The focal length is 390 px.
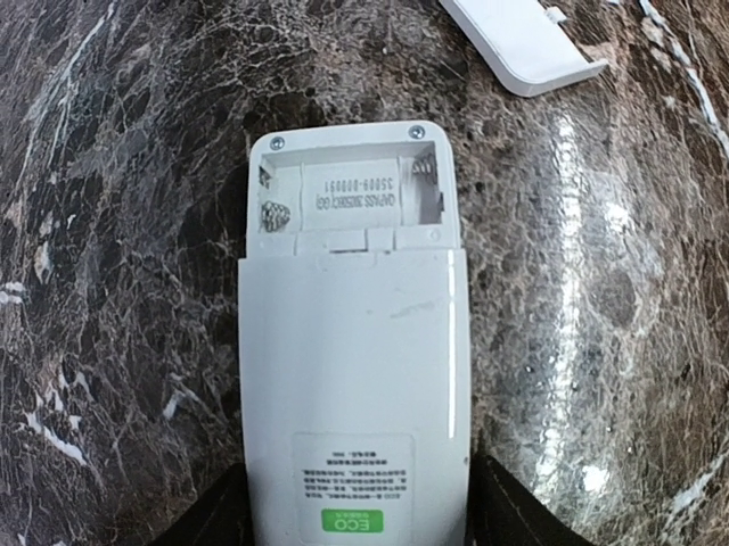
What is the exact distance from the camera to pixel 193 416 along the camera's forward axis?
0.11 meters

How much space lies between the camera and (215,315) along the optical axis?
4.29 inches

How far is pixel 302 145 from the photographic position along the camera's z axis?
9.7cm

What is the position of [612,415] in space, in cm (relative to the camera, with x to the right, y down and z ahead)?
(7.5, 4.1, 9.1)

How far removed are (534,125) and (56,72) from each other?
0.687 ft

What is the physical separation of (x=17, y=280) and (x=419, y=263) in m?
0.16

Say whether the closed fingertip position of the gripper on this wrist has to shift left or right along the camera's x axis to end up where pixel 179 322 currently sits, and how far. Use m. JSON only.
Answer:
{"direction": "left", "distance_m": 0.056}

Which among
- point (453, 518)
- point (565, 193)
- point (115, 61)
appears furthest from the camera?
point (115, 61)

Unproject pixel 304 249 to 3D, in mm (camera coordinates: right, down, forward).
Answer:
(-12, -6, 89)

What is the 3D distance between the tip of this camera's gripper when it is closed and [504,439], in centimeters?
3.9

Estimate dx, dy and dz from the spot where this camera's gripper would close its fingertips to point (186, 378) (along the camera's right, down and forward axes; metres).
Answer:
(-0.054, -0.023, 0.016)

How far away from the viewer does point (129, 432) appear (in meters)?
0.11

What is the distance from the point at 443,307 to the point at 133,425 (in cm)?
10.6

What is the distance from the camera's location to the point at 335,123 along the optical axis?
111mm

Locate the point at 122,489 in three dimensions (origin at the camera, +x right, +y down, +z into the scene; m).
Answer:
(-0.083, 0.077, 0.108)

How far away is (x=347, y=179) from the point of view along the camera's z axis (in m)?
0.10

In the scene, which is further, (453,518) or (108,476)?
(108,476)

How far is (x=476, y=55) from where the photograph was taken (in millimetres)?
108

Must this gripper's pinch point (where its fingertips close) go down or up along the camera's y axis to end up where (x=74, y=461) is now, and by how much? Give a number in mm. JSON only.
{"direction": "down", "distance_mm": 18}

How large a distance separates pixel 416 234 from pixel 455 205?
0.01 m

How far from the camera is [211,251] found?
0.11 m

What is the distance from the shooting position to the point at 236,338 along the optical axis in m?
0.11

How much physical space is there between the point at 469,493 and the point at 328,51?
0.459 ft

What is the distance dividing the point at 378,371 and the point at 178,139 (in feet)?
0.33

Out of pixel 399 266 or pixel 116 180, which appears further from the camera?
pixel 116 180

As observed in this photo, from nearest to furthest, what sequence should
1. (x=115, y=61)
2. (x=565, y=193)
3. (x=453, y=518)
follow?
(x=453, y=518), (x=565, y=193), (x=115, y=61)

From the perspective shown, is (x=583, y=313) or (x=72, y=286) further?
(x=72, y=286)
